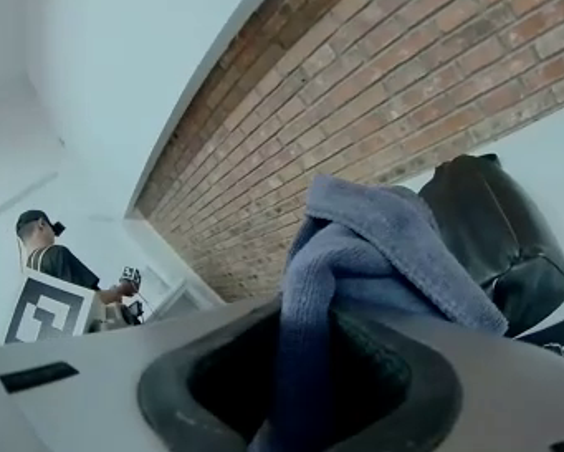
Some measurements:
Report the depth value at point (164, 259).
2.223 m

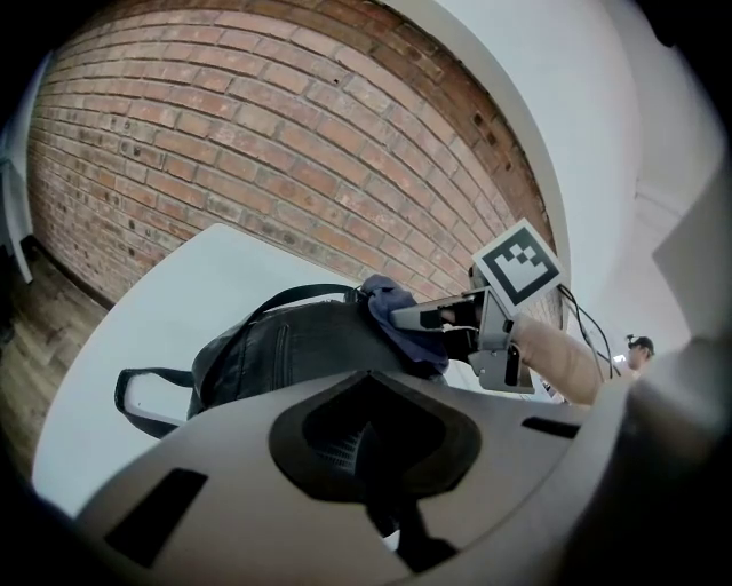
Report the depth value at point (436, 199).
0.456 m

